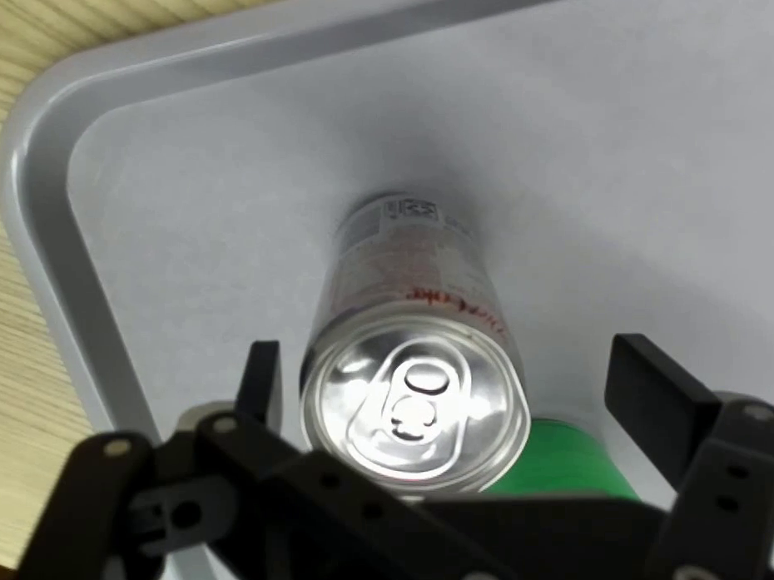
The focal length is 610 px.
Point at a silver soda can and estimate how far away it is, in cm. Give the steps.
Position in the image: (412, 396)
Endpoints: (306, 355), (509, 335)
Size in the image = √((509 − 306)² + (355 − 335)²) = 204 px
Actual size ≈ 4.8 cm
Depth = focal length × actual size / size in the image = 610 × 4.8 / 204 = 14.4 cm
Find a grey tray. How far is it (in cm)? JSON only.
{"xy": [637, 126], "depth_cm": 21.1}
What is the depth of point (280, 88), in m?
0.216
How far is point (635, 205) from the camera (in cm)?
22.2
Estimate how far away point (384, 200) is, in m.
0.220
